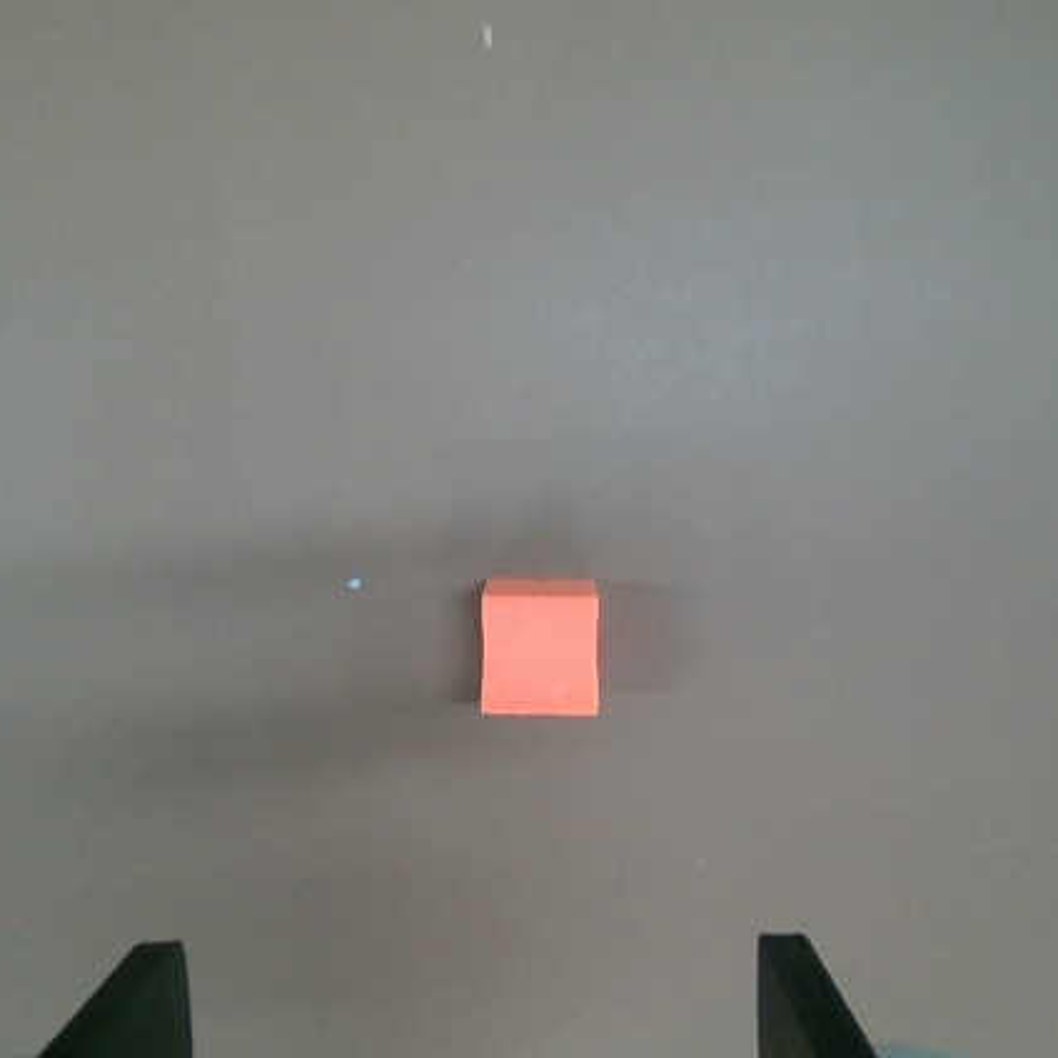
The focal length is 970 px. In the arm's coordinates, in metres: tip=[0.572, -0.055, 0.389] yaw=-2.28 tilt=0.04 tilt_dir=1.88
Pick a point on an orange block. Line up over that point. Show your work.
Orange block: at (540, 622)
Spot straight below the gripper: (524, 621)
Gap right in the image: about 0.007 m
Gap up in the image: about -0.001 m
Image right, in the arm's axes = (cos(yaw), sin(yaw)) = (cos(-2.28), sin(-2.28)) = (-0.651, -0.759)
Image up, in the arm's axes = (-sin(yaw), cos(yaw)) = (0.759, -0.651)
Move = gap right * image right + gap up * image up = 0.007 * (-0.651, -0.759) + (-0.001) * (0.759, -0.651) = (-0.005, -0.005) m
Goal = tip + move = (0.572, -0.055) + (-0.005, -0.005) = (0.567, -0.060) m
Length of the move = sqrt((-0.005)^2 + (-0.005)^2) = 0.007 m
Lined up already (within 0.02 m)? 0.007 < 0.02, so yes
